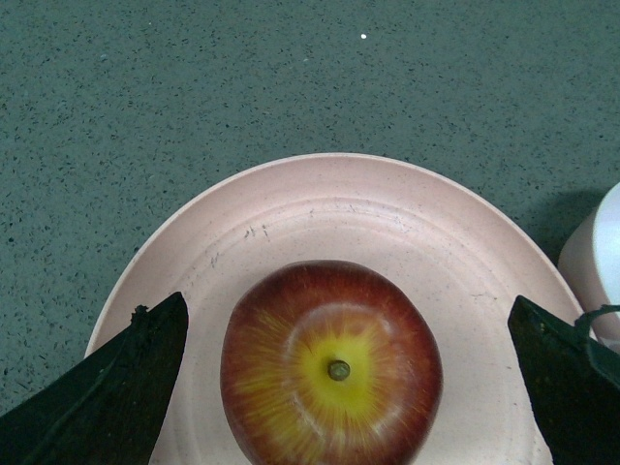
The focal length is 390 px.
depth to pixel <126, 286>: 17 cm
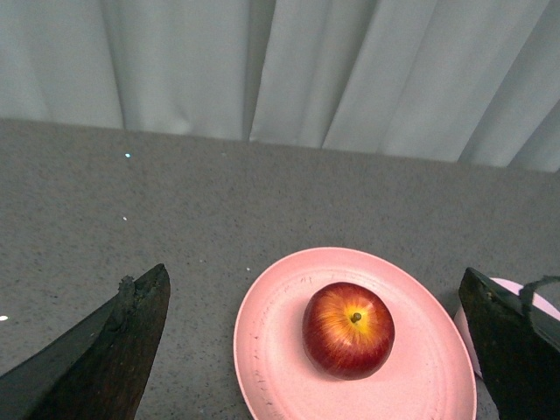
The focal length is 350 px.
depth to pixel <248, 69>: 51 cm
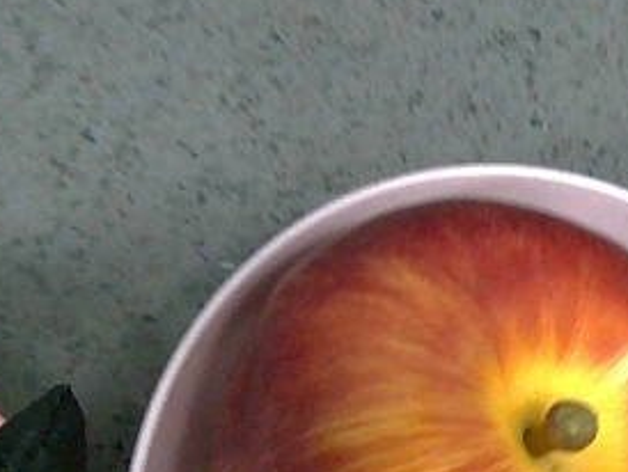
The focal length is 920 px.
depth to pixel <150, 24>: 21 cm
